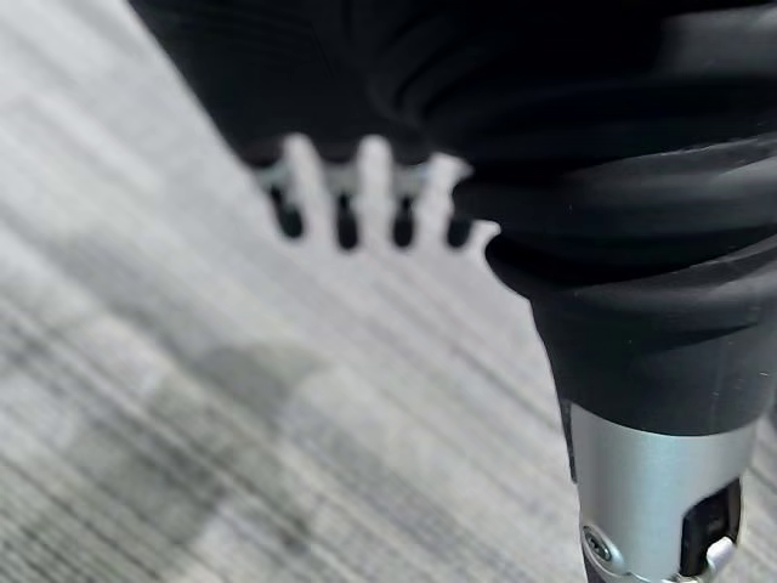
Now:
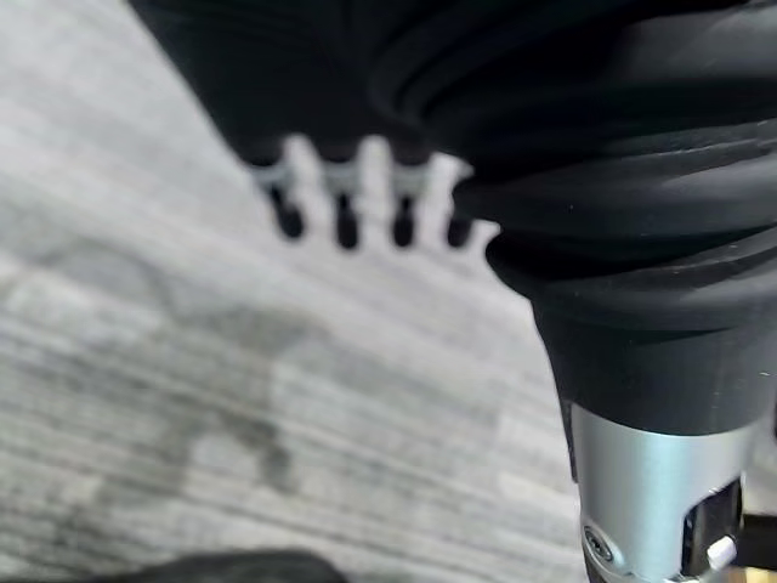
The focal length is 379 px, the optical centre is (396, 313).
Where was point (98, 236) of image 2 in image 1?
[229, 337]
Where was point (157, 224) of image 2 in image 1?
[278, 333]
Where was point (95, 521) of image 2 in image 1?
out of view
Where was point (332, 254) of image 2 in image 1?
[421, 384]
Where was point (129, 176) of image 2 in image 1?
[267, 289]
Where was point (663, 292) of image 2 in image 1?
on the gripper
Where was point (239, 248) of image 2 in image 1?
[340, 366]
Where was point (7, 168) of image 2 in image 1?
[177, 269]
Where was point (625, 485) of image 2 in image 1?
on the gripper
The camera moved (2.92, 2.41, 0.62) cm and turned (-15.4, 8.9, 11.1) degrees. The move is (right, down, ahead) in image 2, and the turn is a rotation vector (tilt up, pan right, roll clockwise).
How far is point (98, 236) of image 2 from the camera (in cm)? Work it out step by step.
Same point in image 1: (229, 337)
Lens distortion: small
Without the rotation = (229, 337) rotated by (15.4, -8.9, -11.1) degrees = (150, 273)
Disparity in x = 150 - 98 = 52 px
Pixels from centre = 150 - 396 = -246 px
Depth = (focal length × move right - pixels from centre × move ahead) / disparity = (379 × 2.92 - (-246) × 0.62) / 52 = (1106.68 - (-152.52)) / 52 = 1259.2 / 52 = 24.2 cm
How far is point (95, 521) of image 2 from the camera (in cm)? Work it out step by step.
Same point in image 1: out of view, so can't triangulate
Estimated depth ≈ 20.4 cm
